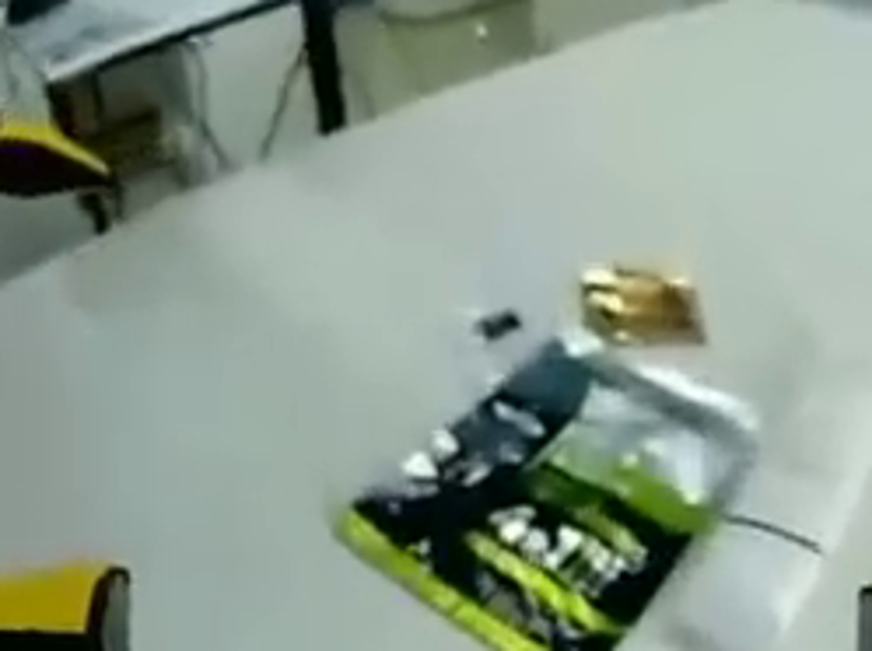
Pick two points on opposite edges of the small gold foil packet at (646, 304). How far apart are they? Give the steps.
True size ≈ 6.3 cm
Endpoints: (583, 304), (698, 304)
Size in pixels = 698 - 583 = 115 px
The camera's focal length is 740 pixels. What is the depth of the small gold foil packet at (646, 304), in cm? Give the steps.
Depth = focal length * true size / size in pixels = 740 * 6.3 / 115 = 40.5 cm
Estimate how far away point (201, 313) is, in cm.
41.1
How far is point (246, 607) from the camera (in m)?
0.243
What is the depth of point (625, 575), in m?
0.246
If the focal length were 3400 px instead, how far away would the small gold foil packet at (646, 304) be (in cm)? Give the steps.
Depth = focal length * true size / size in pixels = 3400 * 6.3 / 115 = 186.3 cm
